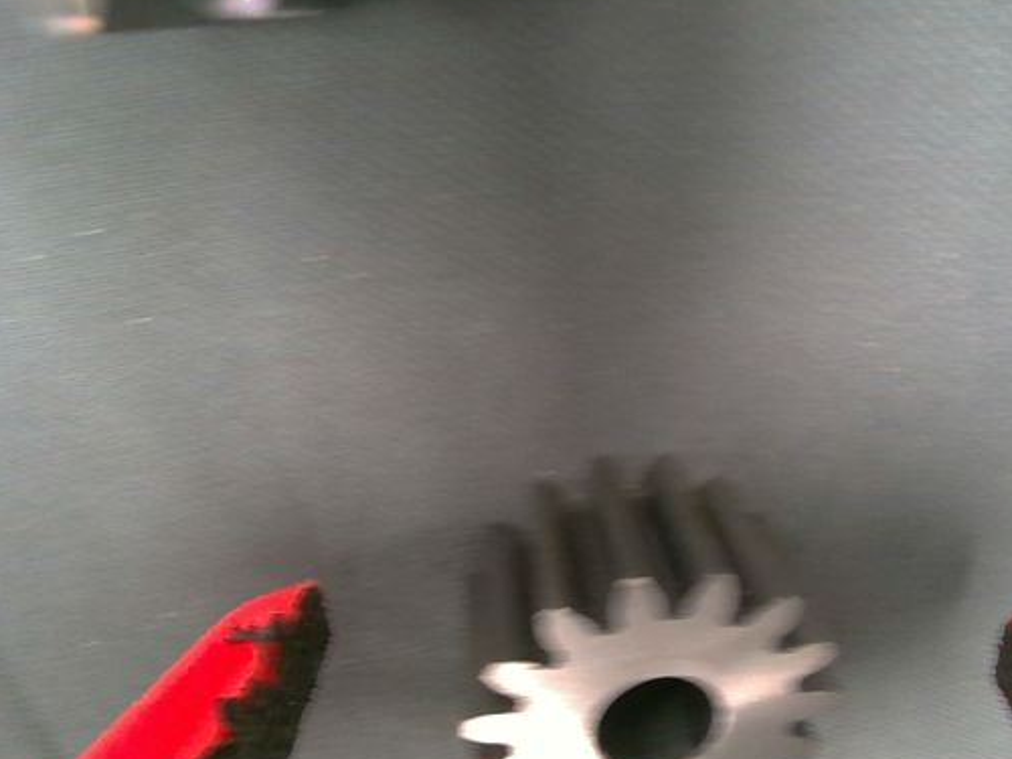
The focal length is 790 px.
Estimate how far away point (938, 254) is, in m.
0.093
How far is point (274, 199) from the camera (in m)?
0.080
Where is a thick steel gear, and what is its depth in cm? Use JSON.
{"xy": [642, 723], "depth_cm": 9.5}
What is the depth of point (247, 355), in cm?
8.7
